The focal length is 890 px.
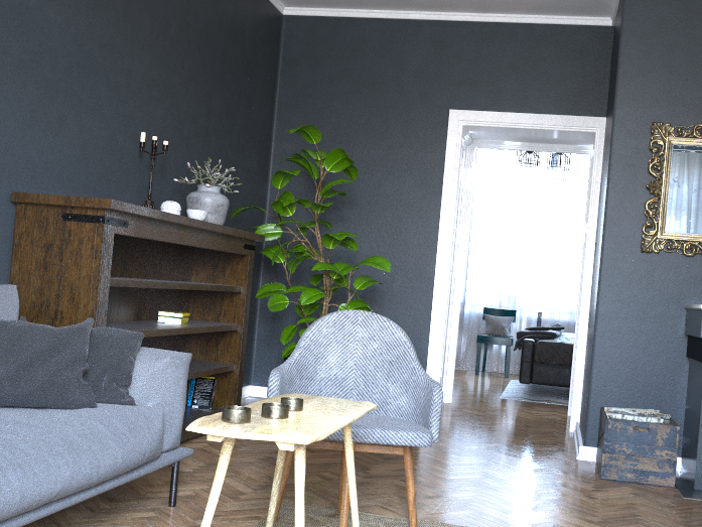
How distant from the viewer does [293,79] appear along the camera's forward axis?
22.8 feet

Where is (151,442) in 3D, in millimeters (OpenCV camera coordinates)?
(-676, 610, 3060)

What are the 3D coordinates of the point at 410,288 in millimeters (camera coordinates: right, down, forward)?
(446, 189, 6662)

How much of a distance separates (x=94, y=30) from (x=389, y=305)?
10.3ft

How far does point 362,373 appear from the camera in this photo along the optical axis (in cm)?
355

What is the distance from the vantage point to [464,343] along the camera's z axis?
11084 millimetres

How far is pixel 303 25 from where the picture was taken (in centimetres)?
695

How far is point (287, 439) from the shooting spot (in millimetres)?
2068

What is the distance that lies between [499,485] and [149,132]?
265 cm

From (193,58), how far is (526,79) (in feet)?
8.13

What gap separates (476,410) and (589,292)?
56.3 inches

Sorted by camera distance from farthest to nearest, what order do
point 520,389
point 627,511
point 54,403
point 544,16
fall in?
1. point 520,389
2. point 544,16
3. point 627,511
4. point 54,403

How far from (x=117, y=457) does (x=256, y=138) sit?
410 cm

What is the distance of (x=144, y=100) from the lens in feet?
16.1

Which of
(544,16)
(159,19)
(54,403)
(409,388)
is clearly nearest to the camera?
(54,403)

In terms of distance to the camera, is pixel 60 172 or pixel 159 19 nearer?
pixel 60 172

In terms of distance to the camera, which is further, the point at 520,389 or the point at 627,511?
the point at 520,389

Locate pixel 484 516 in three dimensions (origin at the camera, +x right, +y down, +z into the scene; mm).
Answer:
(557, 1051, 3662)

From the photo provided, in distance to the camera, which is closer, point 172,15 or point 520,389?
point 172,15

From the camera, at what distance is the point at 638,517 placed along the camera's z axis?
3.85 m

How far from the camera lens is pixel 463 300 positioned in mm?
11089

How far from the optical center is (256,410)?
2419mm

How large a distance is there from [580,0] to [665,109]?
1.29m
